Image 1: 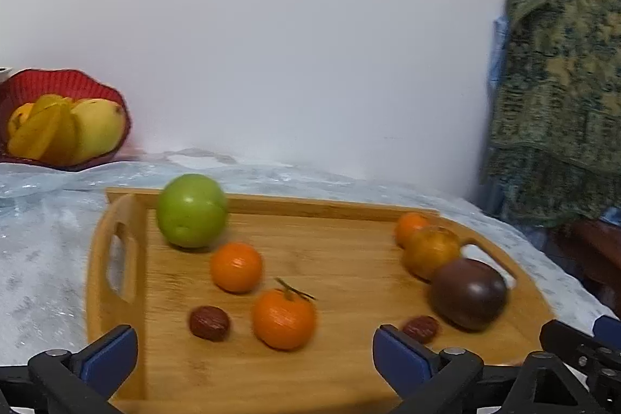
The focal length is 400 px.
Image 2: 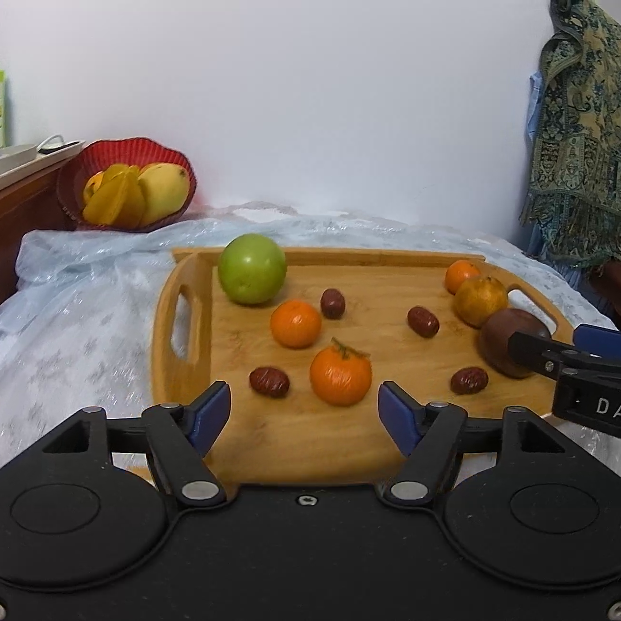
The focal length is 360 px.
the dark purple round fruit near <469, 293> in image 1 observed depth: 26.7 centimetres.
